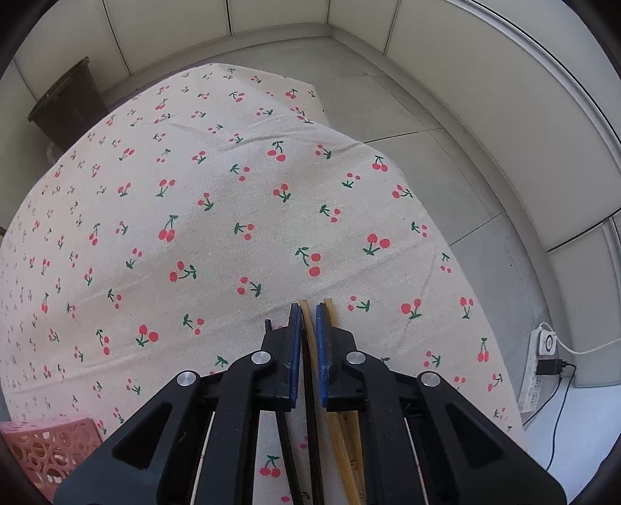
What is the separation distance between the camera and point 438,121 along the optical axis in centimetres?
56.2

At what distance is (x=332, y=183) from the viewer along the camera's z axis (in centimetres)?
15.3

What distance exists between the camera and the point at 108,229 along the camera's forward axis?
0.126 m

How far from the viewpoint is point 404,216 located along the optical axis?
0.149 metres

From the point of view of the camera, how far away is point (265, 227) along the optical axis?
0.452 ft

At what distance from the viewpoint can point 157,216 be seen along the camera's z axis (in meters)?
0.130

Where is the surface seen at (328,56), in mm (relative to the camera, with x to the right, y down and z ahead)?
(65, -722, 659)

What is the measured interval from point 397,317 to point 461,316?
0.047 metres

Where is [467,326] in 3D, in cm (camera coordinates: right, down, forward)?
(10.1, 4.7, 12.6)

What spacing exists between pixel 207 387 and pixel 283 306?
0.063 metres

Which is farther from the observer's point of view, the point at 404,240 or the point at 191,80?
the point at 191,80

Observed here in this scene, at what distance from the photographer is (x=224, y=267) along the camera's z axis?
128 millimetres

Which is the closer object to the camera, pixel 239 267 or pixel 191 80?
pixel 239 267

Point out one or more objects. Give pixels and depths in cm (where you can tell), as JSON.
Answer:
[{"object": "dark bin", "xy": [66, 105]}, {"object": "slim wooden chopstick", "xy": [306, 315]}, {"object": "cherry-print cloth", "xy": [217, 218], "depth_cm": 13.3}]

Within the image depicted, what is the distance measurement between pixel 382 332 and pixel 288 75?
0.774 metres

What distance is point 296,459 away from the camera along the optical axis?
96mm

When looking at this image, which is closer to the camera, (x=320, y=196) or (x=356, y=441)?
(x=356, y=441)

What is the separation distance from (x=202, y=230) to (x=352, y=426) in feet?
0.456
